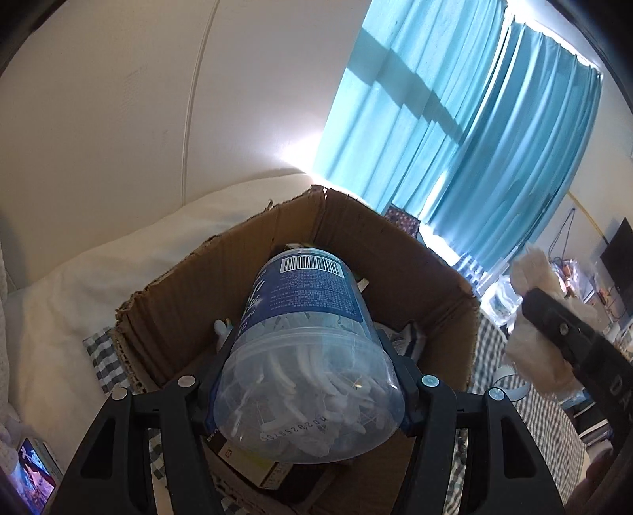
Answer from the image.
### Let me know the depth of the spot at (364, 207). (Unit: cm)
The spot at (364, 207) sits about 25.7 cm away.

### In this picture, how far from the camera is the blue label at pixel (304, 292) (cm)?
Estimated at 9.2 cm.

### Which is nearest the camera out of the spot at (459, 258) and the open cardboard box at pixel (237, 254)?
Closer: the open cardboard box at pixel (237, 254)

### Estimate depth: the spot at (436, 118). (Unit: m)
I'd say 1.016 m.

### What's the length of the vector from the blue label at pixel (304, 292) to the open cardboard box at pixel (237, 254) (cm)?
They're about 12.0 cm apart.

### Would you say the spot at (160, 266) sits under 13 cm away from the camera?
No

